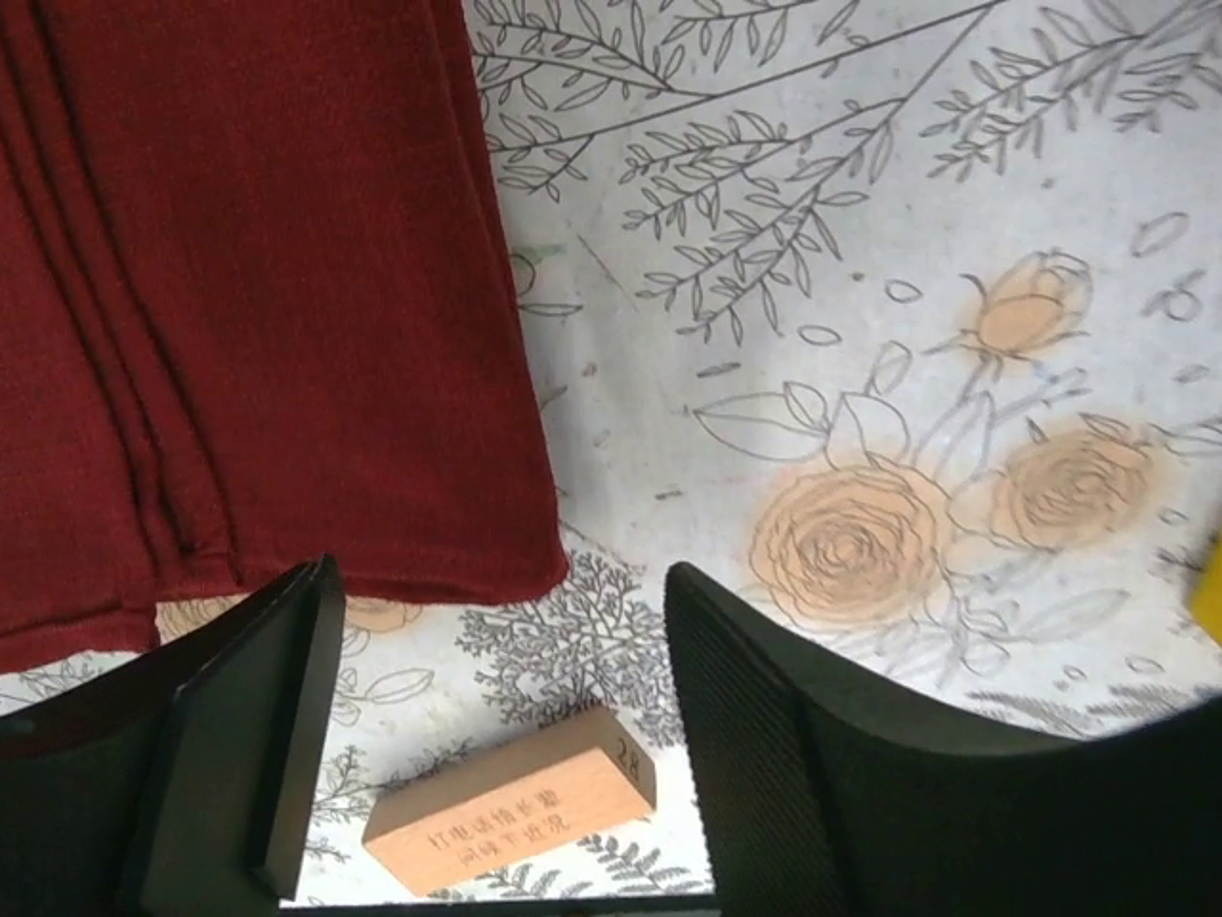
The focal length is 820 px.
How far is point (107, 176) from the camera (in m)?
0.147
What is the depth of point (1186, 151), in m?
0.128
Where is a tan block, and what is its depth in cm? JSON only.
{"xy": [508, 822], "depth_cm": 20.2}
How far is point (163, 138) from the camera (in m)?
0.142
